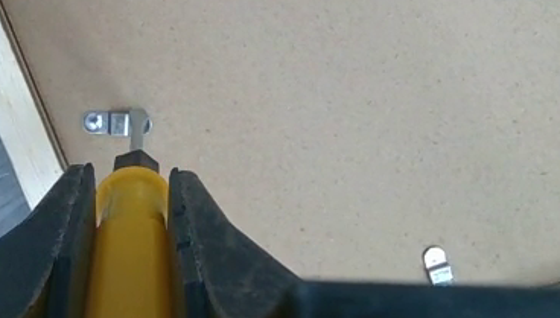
Input: Depth of the spot at pixel (513, 192) from the viewer?
Output: 257 millimeters
Input: Depth of the spot at pixel (469, 130) from the viewer?
Output: 246 millimeters
Input: Depth of the spot at pixel (365, 84) from the viewer?
Output: 232 millimeters
Input: Depth of the spot at pixel (399, 92) from the viewer?
Output: 236 millimeters
